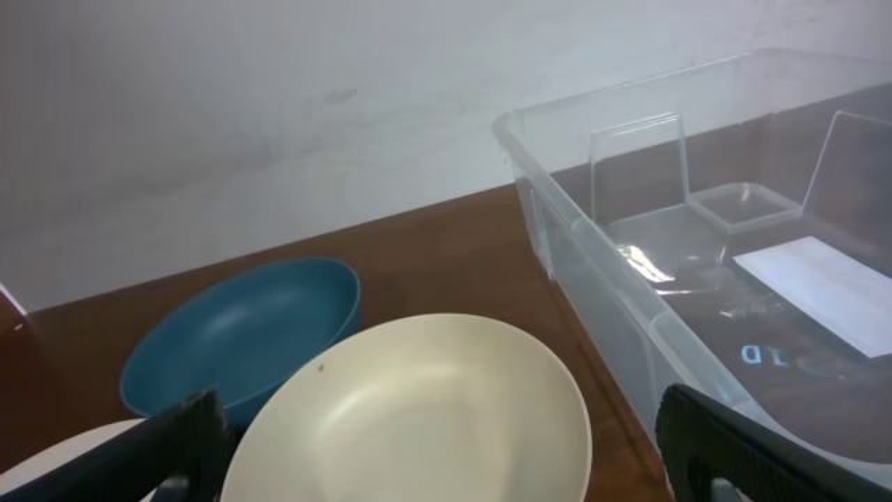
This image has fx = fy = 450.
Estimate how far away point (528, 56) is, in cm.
55.3
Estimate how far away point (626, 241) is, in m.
0.437
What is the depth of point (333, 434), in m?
0.307
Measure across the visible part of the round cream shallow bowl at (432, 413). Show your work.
Physical size ≈ 19.4 cm
Edges: (264, 407), (584, 407)
Size in the image = 584 - 264 = 320 px
